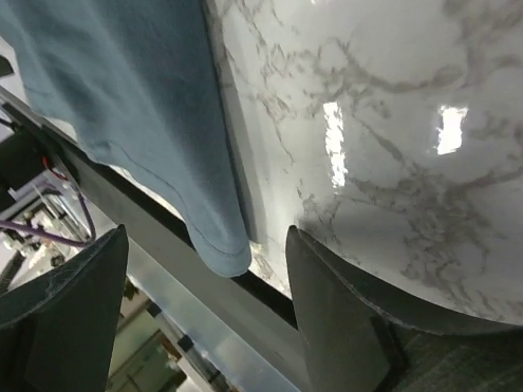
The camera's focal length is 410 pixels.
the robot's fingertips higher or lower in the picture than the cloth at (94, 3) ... lower
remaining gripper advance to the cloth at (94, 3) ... 0.02 meters
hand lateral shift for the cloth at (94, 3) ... left 0.03 meters
